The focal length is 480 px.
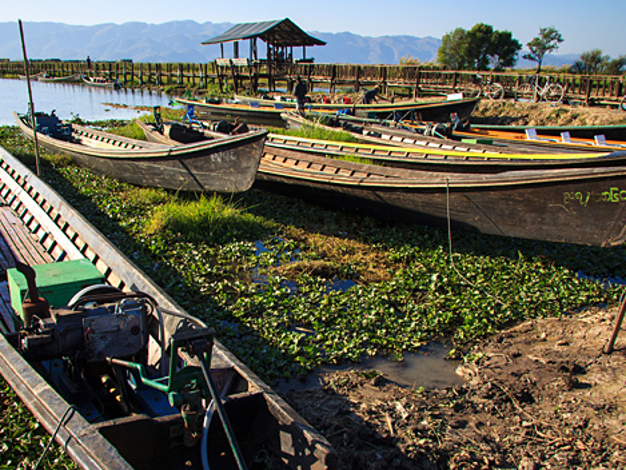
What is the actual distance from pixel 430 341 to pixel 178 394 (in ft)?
10.1

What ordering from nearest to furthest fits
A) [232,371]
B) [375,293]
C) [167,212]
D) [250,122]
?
[232,371] < [375,293] < [167,212] < [250,122]

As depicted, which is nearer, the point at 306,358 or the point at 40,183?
the point at 306,358

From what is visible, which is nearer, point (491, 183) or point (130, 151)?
point (491, 183)

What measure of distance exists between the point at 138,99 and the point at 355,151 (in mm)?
28896

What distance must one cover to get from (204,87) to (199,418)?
39.5m

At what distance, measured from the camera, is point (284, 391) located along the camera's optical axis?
4184 mm

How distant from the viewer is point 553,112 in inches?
811

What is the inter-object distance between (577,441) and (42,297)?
4197mm

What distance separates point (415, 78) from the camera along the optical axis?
26.7m

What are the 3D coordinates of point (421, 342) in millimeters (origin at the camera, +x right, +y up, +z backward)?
(1116, -1115, -5075)

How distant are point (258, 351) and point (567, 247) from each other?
552 centimetres

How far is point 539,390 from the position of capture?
4230 mm

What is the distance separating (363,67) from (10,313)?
97.2ft

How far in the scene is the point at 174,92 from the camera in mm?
38507

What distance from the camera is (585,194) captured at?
20.5 feet

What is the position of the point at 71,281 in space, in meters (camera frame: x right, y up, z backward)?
(-2.05, -0.39, -4.00)

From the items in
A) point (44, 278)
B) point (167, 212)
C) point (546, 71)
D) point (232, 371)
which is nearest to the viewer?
point (232, 371)

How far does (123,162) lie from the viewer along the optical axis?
9.65m

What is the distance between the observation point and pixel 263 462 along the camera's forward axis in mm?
3049

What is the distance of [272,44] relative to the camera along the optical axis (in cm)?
2790

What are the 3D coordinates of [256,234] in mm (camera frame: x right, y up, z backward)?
(-933, 11, -7949)

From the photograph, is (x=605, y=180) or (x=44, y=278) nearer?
(x=44, y=278)
